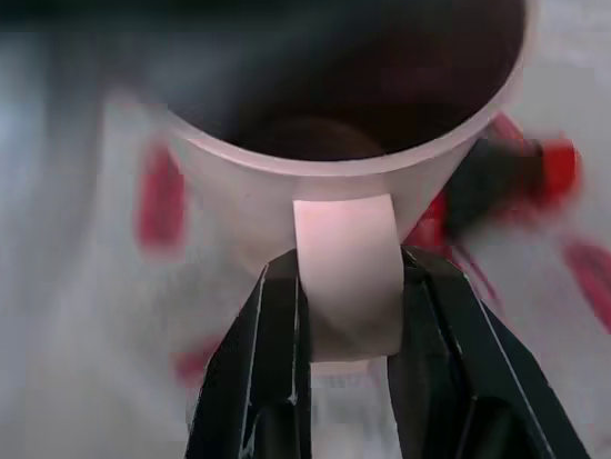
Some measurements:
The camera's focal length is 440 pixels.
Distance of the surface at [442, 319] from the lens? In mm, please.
Estimated at 68 millimeters.
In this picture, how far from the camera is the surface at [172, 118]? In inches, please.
2.9 inches.
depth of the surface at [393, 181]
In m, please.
Around 0.074 meters.
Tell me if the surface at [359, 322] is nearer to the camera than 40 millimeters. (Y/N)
N
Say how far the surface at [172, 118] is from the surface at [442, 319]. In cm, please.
That's roughly 5.4 centimeters.
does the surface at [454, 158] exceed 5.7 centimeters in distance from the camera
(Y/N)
Y
